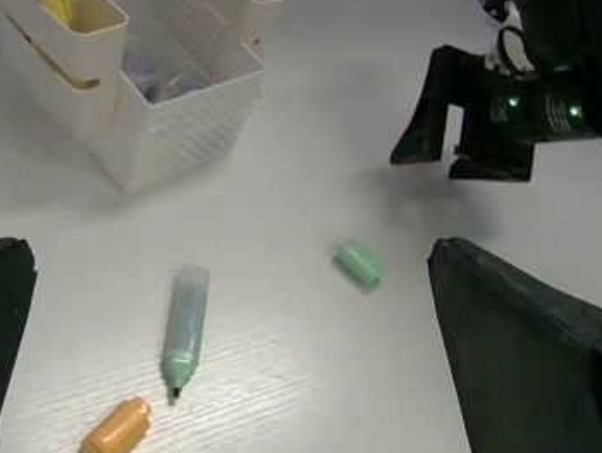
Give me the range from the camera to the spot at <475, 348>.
12.8 centimetres.
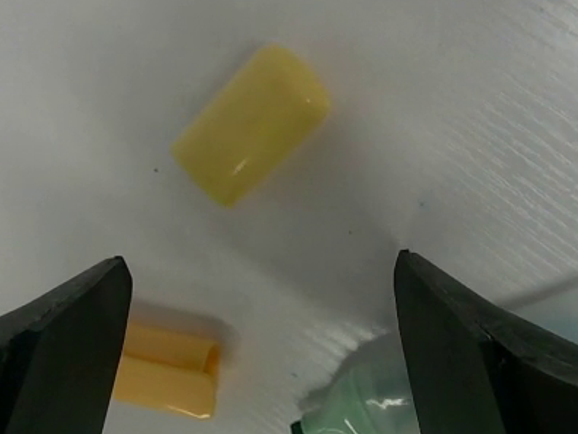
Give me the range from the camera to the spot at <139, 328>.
17.8 centimetres.
